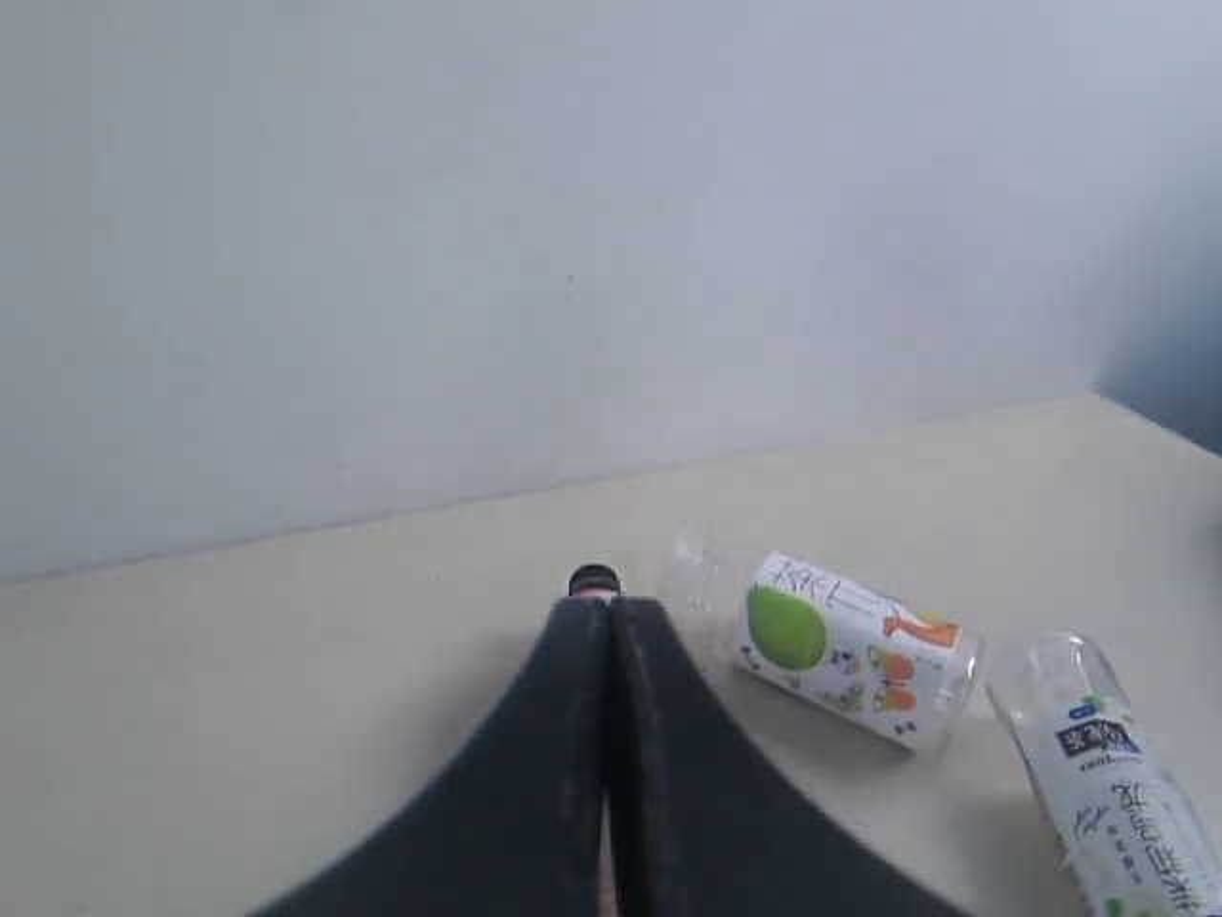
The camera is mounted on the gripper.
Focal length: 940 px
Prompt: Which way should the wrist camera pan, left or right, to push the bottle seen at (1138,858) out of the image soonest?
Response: left

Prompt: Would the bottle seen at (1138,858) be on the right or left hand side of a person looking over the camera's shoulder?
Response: right

